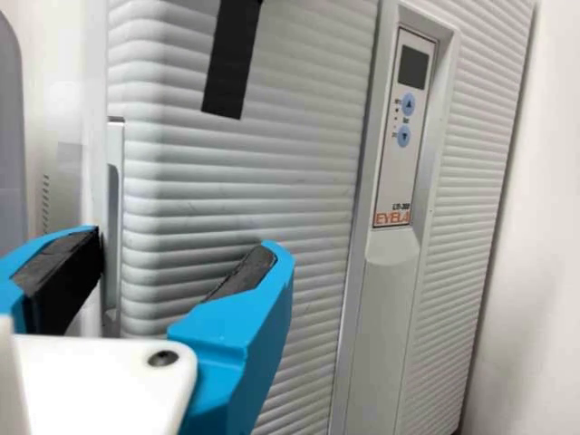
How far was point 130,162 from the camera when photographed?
0.149m

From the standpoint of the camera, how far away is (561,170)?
0.290m

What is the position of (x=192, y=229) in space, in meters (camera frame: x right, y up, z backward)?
(-0.039, -0.005, -0.162)

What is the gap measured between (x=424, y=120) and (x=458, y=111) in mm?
29

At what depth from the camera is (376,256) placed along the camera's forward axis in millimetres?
231

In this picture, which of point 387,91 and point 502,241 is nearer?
point 387,91

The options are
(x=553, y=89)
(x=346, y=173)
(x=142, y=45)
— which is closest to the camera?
(x=142, y=45)

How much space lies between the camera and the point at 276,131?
0.576 feet

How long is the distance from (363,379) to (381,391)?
23 millimetres

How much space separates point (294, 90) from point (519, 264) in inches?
9.35

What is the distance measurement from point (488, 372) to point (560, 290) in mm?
91

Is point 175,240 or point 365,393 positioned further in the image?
point 365,393

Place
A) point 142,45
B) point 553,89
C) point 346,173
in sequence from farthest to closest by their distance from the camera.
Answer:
1. point 553,89
2. point 346,173
3. point 142,45

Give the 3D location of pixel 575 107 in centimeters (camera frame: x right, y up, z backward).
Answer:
(19.7, 7.6, -28.3)

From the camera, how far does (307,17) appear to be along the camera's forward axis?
17.3 centimetres

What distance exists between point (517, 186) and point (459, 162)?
0.081 metres

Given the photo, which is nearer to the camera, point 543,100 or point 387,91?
point 387,91

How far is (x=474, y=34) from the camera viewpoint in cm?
24.4

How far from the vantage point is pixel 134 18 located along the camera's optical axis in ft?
0.455

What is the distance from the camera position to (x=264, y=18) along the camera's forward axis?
0.527 ft

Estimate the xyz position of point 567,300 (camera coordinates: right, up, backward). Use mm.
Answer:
(197, -59, -290)

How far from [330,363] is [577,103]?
0.799 ft

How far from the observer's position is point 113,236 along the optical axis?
0.157 meters
